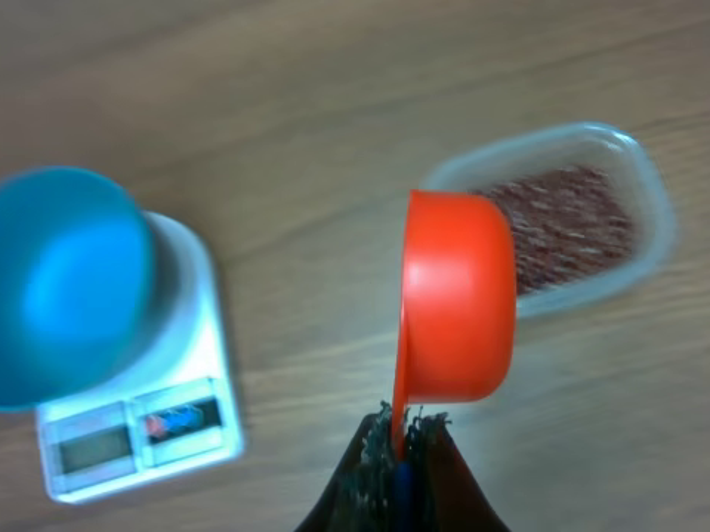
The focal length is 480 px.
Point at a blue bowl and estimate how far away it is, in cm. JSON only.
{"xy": [49, 243], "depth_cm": 38.1}
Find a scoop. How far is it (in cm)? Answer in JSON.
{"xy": [459, 290], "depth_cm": 9.5}
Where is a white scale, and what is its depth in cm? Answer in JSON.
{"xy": [147, 427], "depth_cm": 36.8}
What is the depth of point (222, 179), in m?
0.441
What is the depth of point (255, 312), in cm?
40.3
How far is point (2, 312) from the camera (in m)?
0.366
